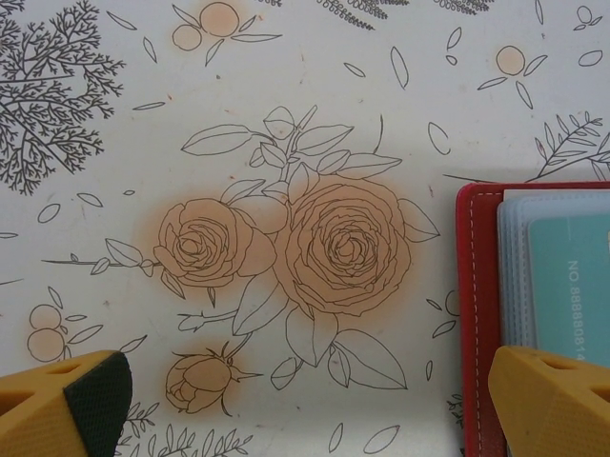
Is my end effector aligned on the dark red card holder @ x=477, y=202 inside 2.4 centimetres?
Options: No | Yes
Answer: No
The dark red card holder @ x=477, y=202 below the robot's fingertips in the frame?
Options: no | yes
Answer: no
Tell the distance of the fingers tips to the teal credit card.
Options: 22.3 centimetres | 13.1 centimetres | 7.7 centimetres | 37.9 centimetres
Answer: 7.7 centimetres
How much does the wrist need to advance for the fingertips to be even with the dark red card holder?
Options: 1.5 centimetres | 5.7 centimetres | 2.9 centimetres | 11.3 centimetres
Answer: 2.9 centimetres
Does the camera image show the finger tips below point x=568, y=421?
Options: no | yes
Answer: no
